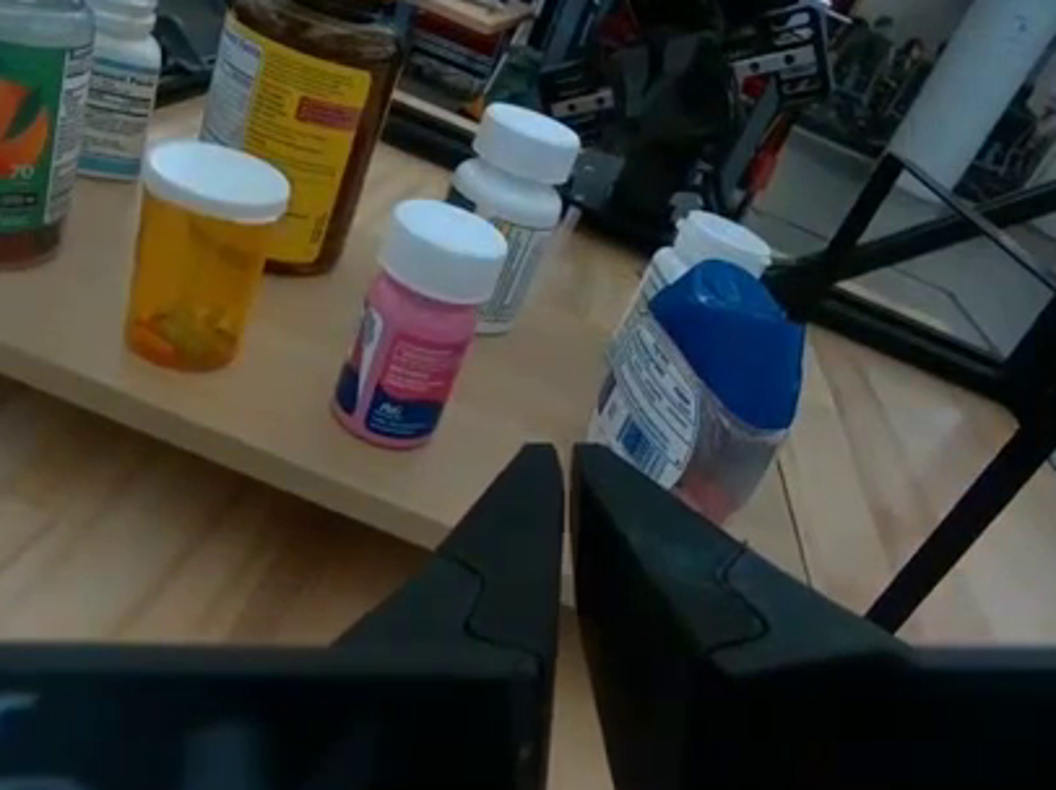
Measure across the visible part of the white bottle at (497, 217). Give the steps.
Real size ~ 4.8 cm
Edges: (447, 196), (548, 239)
Apparent size = sqrt((548 - 447)**2 + (239 - 196)**2) = 110 px
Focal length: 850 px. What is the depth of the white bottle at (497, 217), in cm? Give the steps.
Depth = focal length * real size / apparent size = 850 * 4.8 / 110 = 37.1 cm
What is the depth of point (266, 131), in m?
0.33
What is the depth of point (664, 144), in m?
0.70
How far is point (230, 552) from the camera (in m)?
0.28
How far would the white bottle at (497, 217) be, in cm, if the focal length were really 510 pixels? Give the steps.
Depth = focal length * real size / apparent size = 510 * 4.8 / 110 = 22.3 cm
